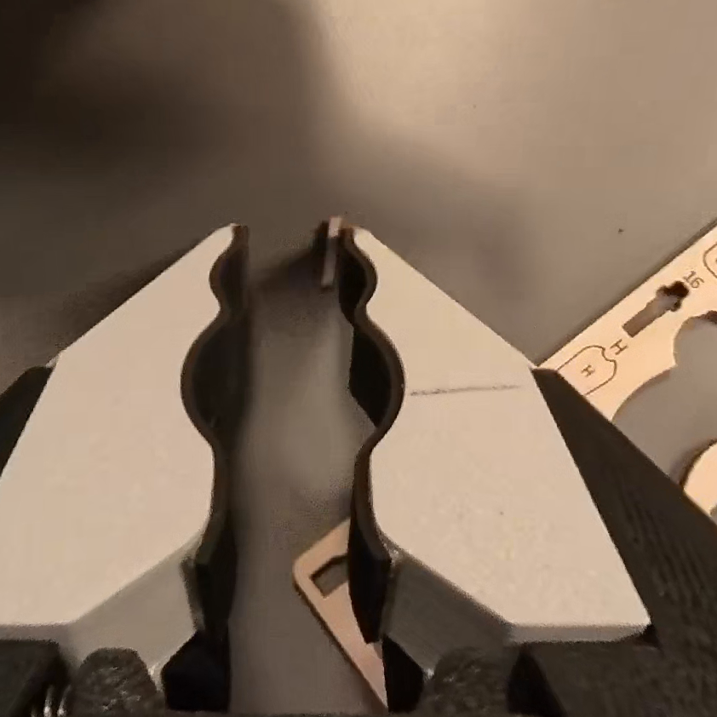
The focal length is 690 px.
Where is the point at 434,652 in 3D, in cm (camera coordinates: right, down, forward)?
(0.7, 3.0, 7.6)

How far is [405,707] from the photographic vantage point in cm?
14.5

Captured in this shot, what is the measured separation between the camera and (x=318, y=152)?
0.512ft

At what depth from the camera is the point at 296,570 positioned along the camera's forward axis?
146 millimetres

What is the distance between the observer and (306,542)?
0.150m

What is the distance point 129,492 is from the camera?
7.7cm

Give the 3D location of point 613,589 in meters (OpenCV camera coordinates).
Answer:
(0.024, 0.022, 0.072)

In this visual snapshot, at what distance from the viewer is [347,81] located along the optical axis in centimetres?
15.7

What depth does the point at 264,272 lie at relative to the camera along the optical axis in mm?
154

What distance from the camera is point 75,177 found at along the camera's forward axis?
0.511 feet

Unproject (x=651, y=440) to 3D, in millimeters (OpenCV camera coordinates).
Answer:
(59, 16, 151)

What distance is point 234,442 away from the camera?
0.496 ft
